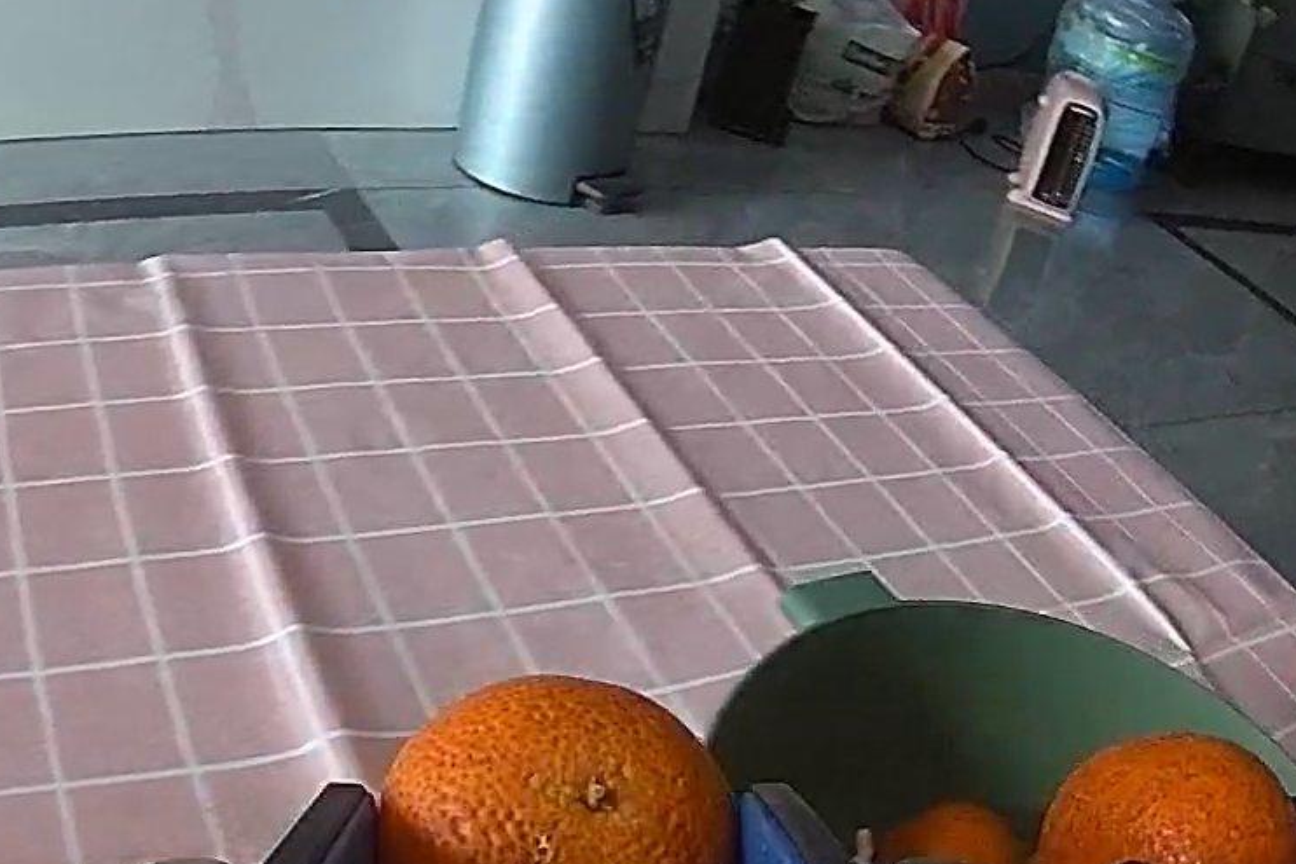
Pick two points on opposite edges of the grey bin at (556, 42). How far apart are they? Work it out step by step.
True span ≈ 23.3 cm
Edge pixels: (480, 24), (653, 66)
Span in pixels = sqrt((653 - 480)^2 + (66 - 24)^2) = 178 px
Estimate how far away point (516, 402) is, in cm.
53.8
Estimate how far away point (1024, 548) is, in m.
0.531
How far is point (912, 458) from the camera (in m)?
0.569
